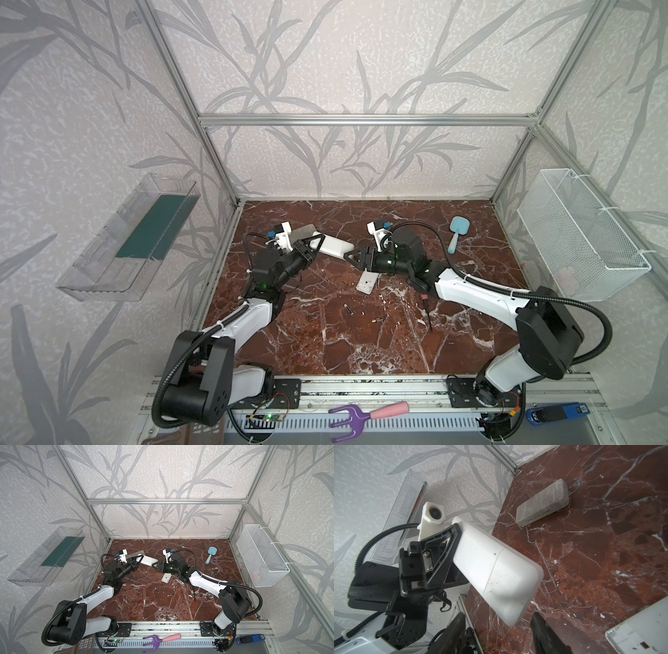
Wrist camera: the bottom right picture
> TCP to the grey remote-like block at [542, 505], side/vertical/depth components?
13.3 centimetres right, 4.6 centimetres up, 28.8 centimetres forward
